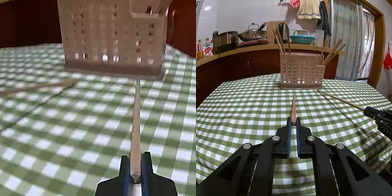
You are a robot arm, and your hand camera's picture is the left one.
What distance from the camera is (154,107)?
10.71 inches

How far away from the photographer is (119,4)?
11.61 inches

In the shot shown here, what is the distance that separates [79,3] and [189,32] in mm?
441

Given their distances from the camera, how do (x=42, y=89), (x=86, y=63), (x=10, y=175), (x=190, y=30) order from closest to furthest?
(x=10, y=175) → (x=42, y=89) → (x=86, y=63) → (x=190, y=30)

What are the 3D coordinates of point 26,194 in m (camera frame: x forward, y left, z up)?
(0.172, 0.066, -0.084)

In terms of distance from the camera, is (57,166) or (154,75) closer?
(57,166)

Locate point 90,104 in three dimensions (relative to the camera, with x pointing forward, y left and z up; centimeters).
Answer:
(29.3, 1.0, -0.8)

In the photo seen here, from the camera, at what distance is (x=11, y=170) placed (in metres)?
0.198

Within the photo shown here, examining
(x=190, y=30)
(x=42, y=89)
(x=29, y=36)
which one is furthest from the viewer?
(x=29, y=36)

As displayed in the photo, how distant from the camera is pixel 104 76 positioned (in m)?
0.368

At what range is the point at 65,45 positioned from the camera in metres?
0.382

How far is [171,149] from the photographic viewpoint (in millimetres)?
201

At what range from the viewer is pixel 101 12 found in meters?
0.314

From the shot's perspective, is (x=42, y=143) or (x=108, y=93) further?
(x=108, y=93)

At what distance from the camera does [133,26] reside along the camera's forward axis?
0.307 m

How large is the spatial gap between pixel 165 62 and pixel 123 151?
0.251 meters

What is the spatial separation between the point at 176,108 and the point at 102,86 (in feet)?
0.399

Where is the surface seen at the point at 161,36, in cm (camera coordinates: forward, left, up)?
(30.7, -9.4, 9.3)

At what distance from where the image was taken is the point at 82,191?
0.170 m

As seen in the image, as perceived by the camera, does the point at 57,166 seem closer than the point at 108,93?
Yes

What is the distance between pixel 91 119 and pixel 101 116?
0.013 metres

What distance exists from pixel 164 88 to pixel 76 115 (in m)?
0.139

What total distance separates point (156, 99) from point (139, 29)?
0.357ft
